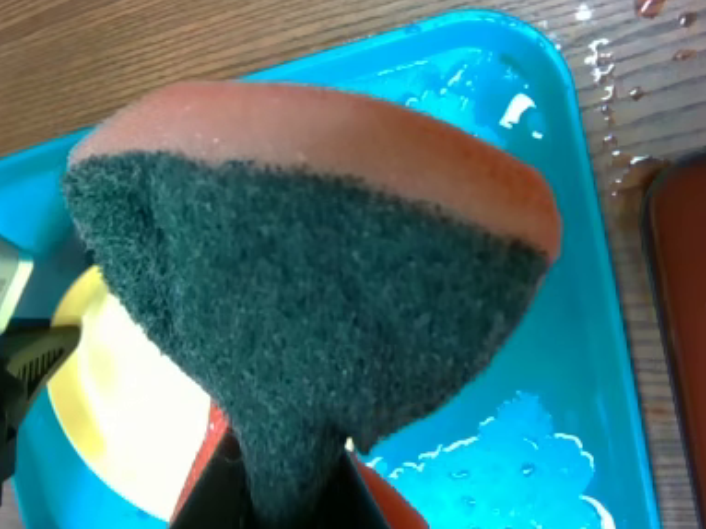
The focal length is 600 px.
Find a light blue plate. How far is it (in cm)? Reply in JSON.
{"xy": [518, 467], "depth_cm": 30.5}
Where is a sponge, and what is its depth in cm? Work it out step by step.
Location: (323, 236)
Opposite edges: (230, 83), (437, 406)
Size in pixels = sqrt((437 - 230)**2 + (406 - 83)**2) = 384 px
Real size ~ 4.5 cm
Depth = focal length * real size / size in pixels = 600 * 4.5 / 384 = 7.0 cm
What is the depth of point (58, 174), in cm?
39.6
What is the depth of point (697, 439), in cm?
26.7
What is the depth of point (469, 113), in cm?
29.0
